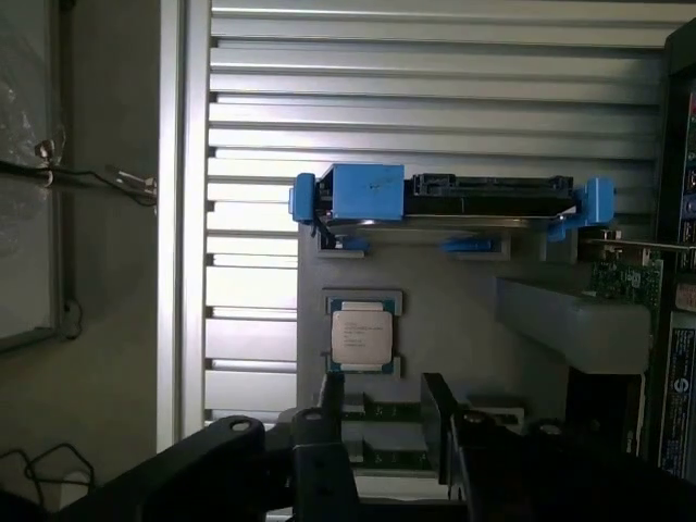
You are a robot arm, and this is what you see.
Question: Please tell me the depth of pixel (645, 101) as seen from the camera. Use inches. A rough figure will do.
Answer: 12 in

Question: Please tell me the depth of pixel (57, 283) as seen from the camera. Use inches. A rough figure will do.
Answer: 43 in

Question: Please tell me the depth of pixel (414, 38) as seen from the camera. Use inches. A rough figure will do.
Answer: 12 in

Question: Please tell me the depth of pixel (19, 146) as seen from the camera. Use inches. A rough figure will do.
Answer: 38 in

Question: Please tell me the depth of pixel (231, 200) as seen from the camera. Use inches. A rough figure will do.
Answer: 13 in

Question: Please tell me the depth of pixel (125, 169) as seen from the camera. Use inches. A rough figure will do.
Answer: 43 in

